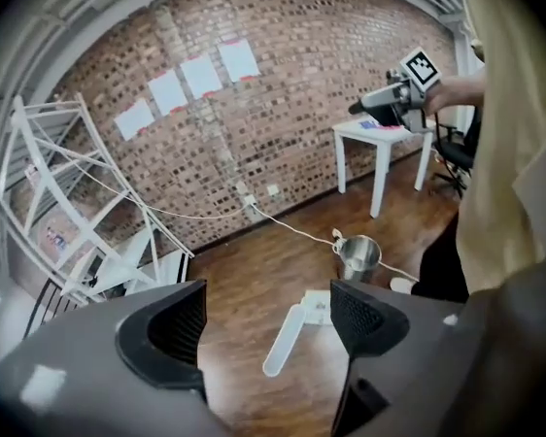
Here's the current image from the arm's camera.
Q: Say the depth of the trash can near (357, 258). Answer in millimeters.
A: Roughly 959 millimeters.
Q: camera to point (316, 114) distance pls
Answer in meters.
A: That's 1.078 meters.
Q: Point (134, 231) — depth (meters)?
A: Around 1.201 meters.
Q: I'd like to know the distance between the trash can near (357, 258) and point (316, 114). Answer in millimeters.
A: Roughly 1217 millimeters in a straight line.
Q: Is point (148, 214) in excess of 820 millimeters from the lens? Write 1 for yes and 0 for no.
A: 1
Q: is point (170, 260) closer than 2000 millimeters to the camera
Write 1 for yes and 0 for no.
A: 1
